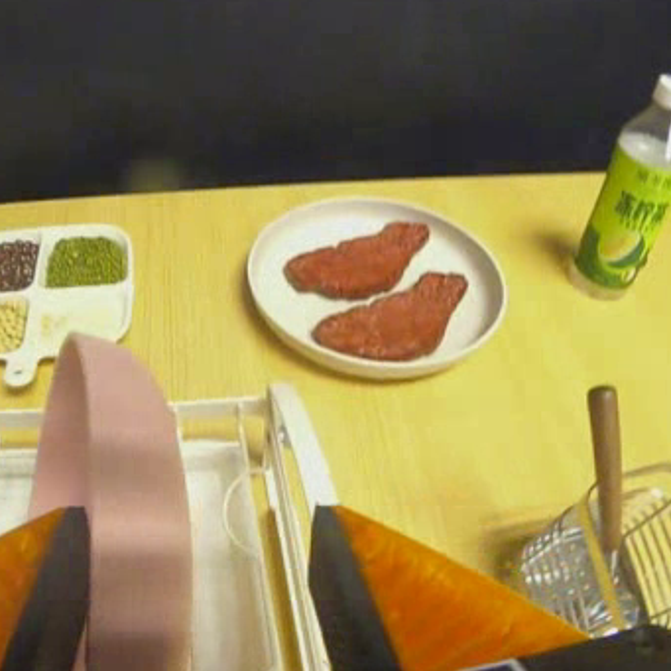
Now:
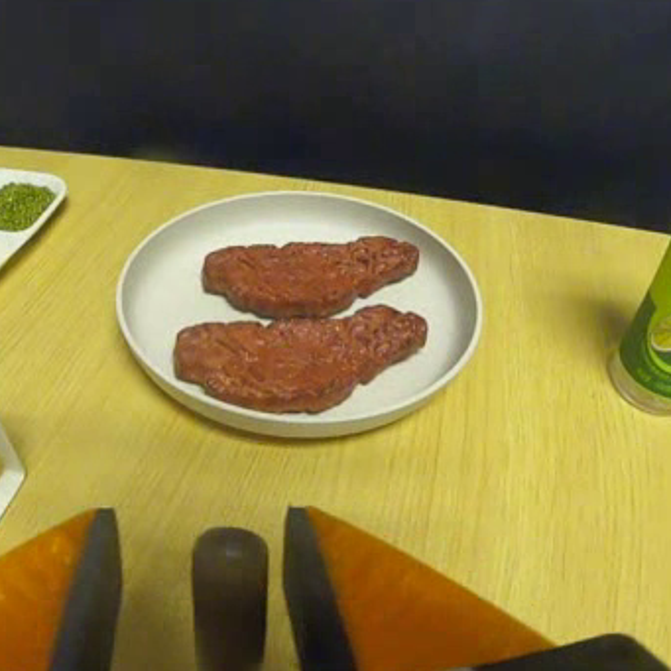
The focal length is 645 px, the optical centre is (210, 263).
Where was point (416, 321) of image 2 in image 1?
[458, 277]
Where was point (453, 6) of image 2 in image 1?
[384, 30]
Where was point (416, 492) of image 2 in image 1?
[512, 386]
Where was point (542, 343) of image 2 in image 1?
[523, 269]
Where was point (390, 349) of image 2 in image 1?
[453, 299]
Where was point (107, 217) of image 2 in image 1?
[167, 251]
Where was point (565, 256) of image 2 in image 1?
[507, 205]
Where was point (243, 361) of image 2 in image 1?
[373, 333]
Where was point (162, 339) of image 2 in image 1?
[306, 336]
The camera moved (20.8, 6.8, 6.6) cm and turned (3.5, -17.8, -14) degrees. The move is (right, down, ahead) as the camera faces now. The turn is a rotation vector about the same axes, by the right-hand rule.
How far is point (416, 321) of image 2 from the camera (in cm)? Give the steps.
Same point in image 1: (458, 277)
Lens distortion: too large to triangulate
Depth ≈ 32.4 cm
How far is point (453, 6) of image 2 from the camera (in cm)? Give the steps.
Same point in image 1: (384, 30)
Lens distortion: too large to triangulate
Depth ≈ 44.2 cm
